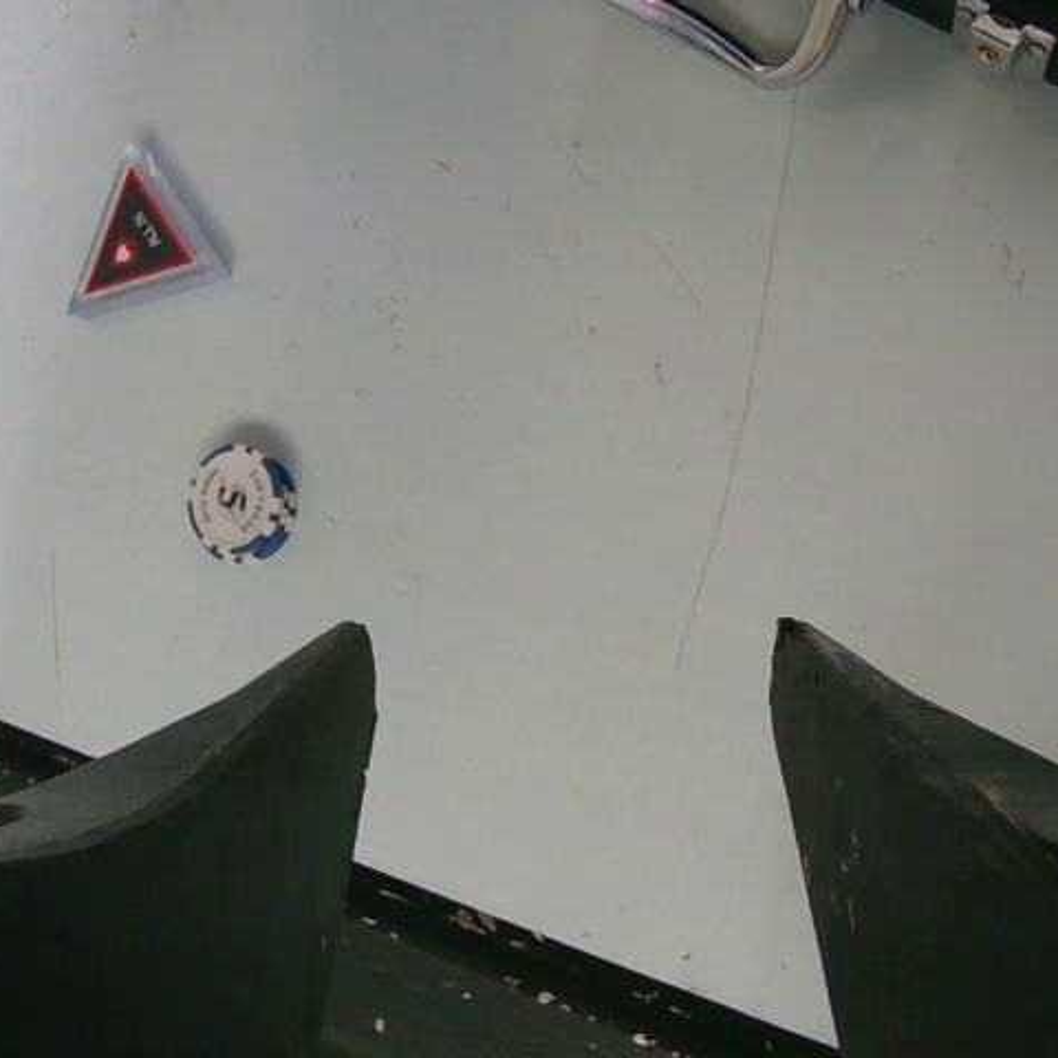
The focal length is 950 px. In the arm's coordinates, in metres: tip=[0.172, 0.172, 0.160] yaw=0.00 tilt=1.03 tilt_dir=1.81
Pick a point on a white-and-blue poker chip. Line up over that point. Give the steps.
White-and-blue poker chip: at (245, 501)
Where the gripper would land: (749, 637)
Gap right in the picture ~ -0.177 m
Gap up in the picture ~ 0.047 m
Picture right, in the arm's axes = (cos(yaw), sin(yaw)) = (cos(0.00), sin(0.00)) = (1.000, 0.000)
Picture up, in the arm's axes = (-sin(yaw), cos(yaw)) = (0.000, 1.000)
Move = gap right * picture right + gap up * picture up = -0.177 * (1.000, 0.000) + 0.047 * (0.000, 1.000) = (-0.177, 0.047) m
Target = tip + move = (0.172, 0.172) + (-0.177, 0.047) = (-0.005, 0.219) m
Length of the move = sqrt((-0.177)**2 + 0.047**2) = 0.183 m
Lined up to begin with (within 0.02 m)? 0.183 >= 0.02, so no
